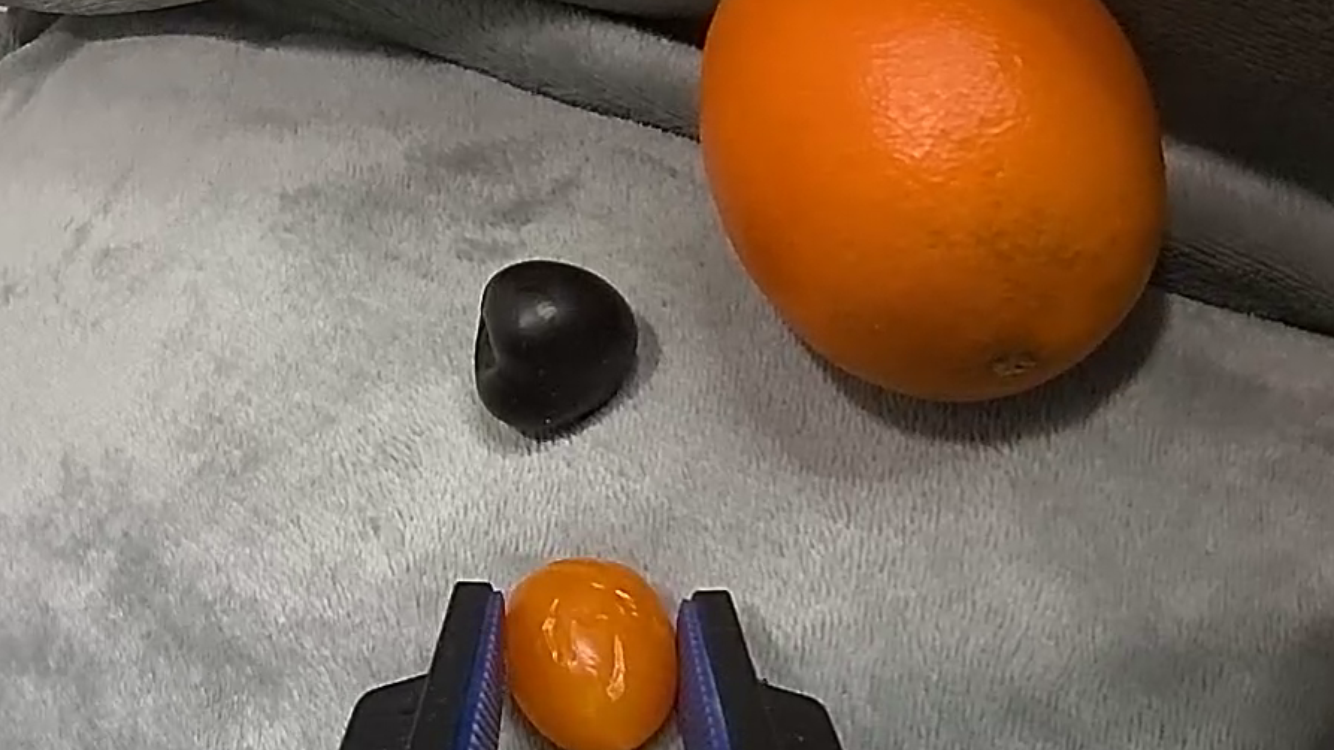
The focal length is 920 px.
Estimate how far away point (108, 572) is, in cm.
17.0
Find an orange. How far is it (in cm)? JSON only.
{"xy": [925, 117], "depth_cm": 9.5}
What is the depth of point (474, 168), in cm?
18.6
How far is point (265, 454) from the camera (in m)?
0.170
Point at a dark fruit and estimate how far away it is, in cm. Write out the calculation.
Position in the image: (559, 333)
Edge pixels: (545, 437), (566, 263)
Size in the image = √((566 − 545)² + (437 − 263)²) = 175 px
Actual size ≈ 2.8 cm
Depth = focal length × actual size / size in the image = 920 × 2.8 / 175 = 14.7 cm
